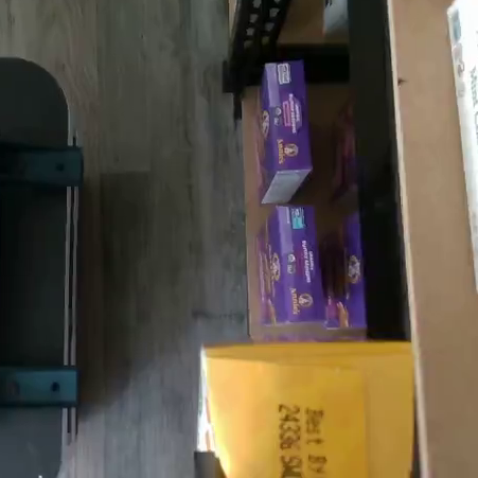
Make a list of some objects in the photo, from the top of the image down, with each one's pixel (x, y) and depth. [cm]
1. purple box: [284, 156], 77.5 cm
2. purple box: [342, 272], 83.3 cm
3. purple box: [290, 288], 75.0 cm

